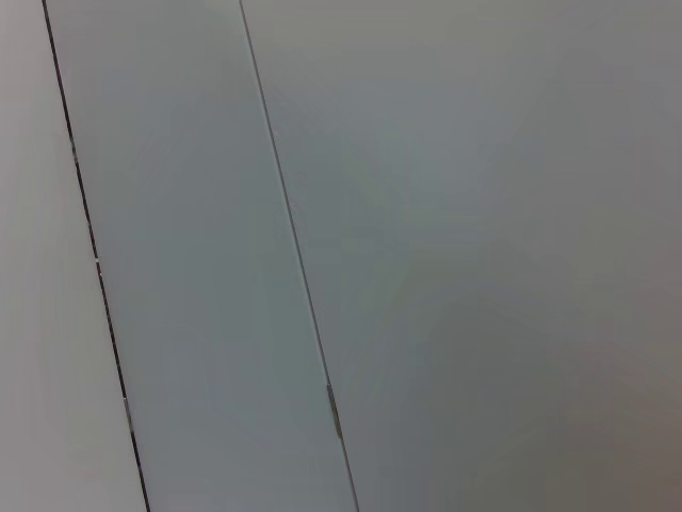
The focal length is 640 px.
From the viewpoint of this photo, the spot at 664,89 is 14.0 inches away.
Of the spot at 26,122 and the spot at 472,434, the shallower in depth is the spot at 472,434.
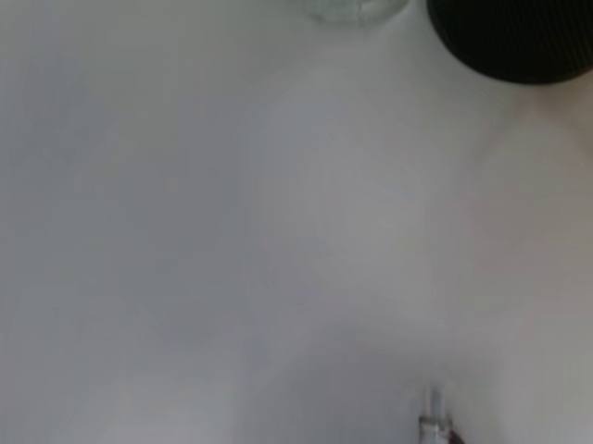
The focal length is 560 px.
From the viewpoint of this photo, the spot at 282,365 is 7.9 inches away.
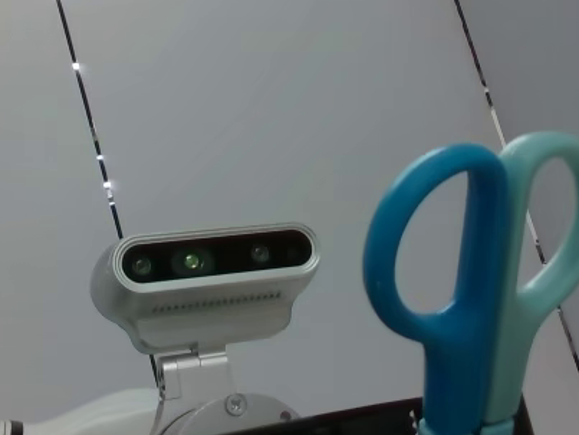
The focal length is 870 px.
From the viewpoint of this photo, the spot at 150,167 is 32.5 inches away.
